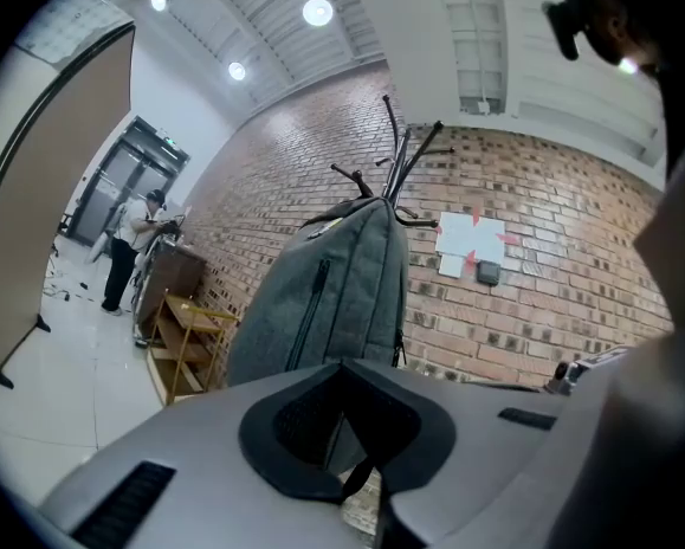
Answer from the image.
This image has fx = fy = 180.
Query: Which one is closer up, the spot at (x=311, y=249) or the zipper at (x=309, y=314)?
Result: the zipper at (x=309, y=314)
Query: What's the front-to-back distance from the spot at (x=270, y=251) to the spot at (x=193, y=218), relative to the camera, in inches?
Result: 45.8 inches
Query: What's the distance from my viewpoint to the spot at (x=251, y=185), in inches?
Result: 65.8 inches
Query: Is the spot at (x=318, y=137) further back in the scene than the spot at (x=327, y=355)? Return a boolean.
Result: true
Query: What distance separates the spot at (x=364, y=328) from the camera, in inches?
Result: 7.1 inches
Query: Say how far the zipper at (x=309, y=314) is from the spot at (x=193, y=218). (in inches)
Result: 130.7 inches
